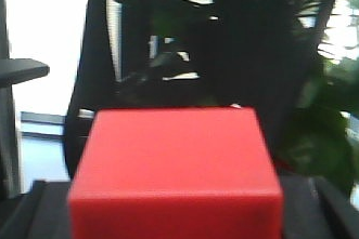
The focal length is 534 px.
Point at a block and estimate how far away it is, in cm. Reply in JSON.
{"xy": [174, 238], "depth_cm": 8.8}
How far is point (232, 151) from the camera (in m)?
0.106
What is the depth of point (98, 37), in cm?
101.3
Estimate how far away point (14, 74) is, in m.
0.893
